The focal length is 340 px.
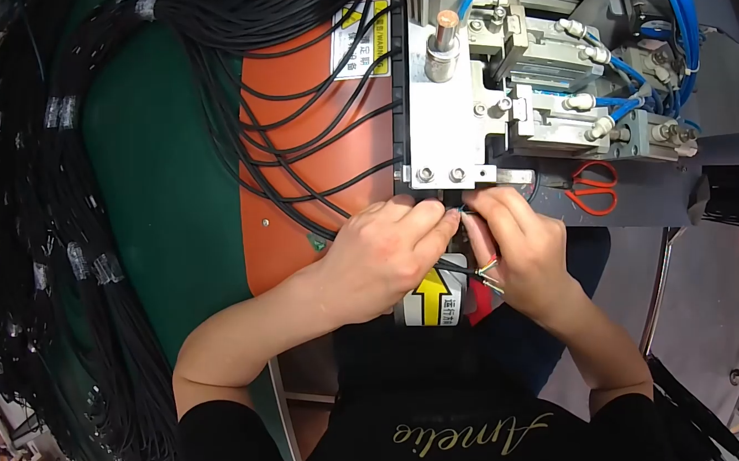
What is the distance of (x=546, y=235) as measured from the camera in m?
0.231

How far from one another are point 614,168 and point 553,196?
4.11 inches

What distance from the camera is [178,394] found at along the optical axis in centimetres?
27.0

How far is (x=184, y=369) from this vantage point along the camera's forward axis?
0.282 metres

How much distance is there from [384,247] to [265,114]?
178 mm

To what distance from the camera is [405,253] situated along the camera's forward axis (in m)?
0.225

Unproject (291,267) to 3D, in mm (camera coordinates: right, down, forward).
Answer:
(-75, 35, 317)

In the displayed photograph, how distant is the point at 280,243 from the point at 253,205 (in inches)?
1.80

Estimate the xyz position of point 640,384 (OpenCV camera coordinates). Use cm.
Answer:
(28.5, 16.5, 24.8)

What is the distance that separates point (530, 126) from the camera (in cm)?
22.0

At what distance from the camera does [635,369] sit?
25.1 cm

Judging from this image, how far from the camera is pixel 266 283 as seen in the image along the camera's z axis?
323mm

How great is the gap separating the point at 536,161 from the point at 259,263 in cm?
34.3

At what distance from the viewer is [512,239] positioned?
0.232 m

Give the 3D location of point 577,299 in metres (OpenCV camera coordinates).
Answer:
(0.179, 0.060, 0.251)

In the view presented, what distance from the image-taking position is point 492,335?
44.8 cm
